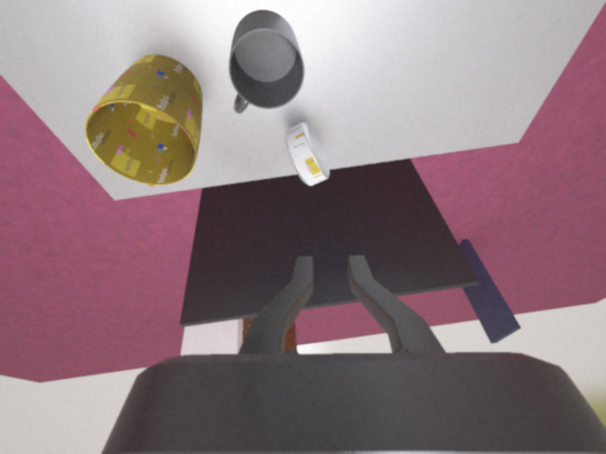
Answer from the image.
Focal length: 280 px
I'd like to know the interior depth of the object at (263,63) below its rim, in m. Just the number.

0.062

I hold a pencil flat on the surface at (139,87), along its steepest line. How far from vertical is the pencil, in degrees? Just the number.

1

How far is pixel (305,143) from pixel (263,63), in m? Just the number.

0.106

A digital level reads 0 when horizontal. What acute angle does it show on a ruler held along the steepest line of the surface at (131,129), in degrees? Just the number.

86

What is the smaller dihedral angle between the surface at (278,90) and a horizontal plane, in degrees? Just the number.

89

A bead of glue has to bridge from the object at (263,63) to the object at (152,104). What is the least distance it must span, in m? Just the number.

0.038

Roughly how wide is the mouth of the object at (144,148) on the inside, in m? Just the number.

0.095

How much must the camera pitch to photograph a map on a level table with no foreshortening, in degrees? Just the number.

52

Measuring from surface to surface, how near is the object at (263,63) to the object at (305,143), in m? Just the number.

0.049

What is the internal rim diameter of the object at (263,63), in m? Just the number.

0.074

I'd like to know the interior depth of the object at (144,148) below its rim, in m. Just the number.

0.117

